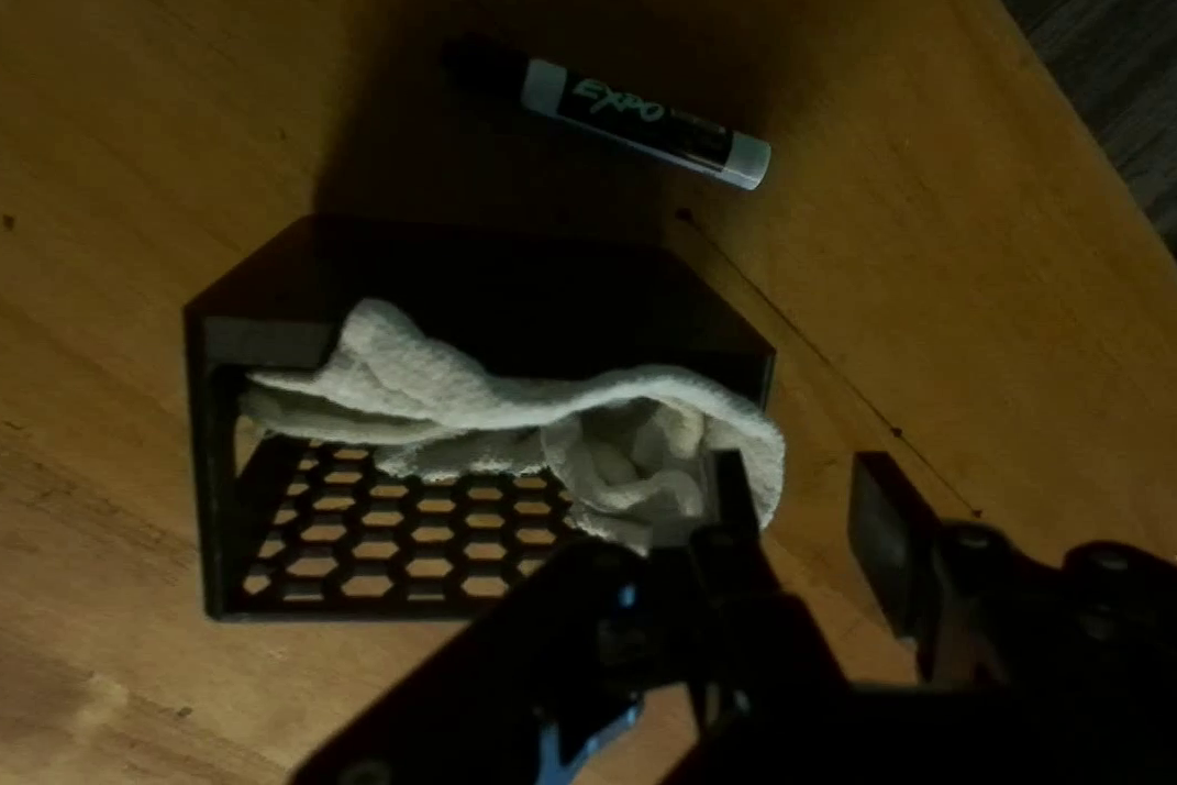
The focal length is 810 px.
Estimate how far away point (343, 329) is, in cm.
16.7
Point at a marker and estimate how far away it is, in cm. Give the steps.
Pixel: (567, 96)
Endpoints: (442, 50), (765, 169)
Size in the image = sqrt((765 - 442)^2 + (169 - 50)^2) = 344 px
Real size ≈ 12.1 cm
Depth = focal length * real size / size in the image = 810 * 12.1 / 344 = 28.5 cm
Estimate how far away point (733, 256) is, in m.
0.329
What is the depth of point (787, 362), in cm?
35.1
